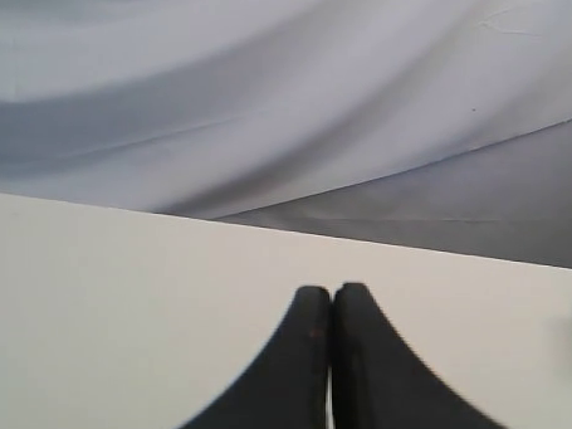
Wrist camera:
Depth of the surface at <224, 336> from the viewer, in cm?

around 54.2 cm

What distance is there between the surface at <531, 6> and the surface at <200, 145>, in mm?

around 658 mm

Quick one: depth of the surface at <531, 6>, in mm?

around 1090 mm

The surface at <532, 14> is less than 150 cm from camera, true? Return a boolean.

true

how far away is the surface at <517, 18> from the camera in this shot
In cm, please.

around 109.9 cm

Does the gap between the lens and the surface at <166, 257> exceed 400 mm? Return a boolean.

true

